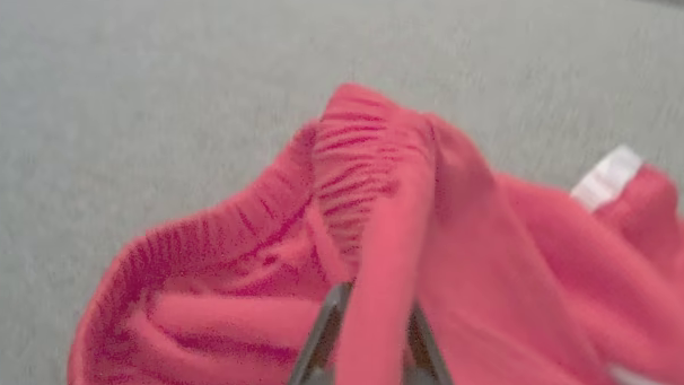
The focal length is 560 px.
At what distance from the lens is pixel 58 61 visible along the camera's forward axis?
27.8 centimetres

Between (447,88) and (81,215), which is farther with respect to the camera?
(447,88)

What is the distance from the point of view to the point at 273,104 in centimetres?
23.6

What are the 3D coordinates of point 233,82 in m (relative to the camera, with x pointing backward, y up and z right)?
(-0.250, 0.047, -0.047)

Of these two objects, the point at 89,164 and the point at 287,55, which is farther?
the point at 287,55

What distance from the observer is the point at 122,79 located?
260mm

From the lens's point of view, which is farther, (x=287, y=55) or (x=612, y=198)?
(x=287, y=55)

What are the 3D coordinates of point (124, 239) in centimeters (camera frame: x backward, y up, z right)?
(-19.0, -1.6, -7.3)

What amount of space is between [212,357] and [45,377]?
0.06m

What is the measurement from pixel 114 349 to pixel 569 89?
0.644ft

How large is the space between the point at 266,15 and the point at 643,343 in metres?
0.24

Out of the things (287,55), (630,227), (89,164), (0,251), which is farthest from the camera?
(287,55)

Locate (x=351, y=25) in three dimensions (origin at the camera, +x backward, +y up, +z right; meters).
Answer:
(-0.283, 0.081, 0.005)

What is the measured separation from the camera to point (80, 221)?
7.77 inches

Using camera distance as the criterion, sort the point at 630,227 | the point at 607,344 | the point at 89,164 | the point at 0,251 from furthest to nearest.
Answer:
the point at 89,164
the point at 0,251
the point at 630,227
the point at 607,344

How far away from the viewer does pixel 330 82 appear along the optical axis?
24.5cm

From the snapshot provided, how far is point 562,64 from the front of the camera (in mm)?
249

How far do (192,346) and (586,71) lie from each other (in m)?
0.20

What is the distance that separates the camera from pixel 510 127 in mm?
215

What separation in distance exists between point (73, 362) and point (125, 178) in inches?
3.33

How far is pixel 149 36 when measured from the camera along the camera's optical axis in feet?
0.94

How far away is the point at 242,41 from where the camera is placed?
10.94 inches

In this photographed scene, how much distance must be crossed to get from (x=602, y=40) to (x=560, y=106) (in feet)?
0.23
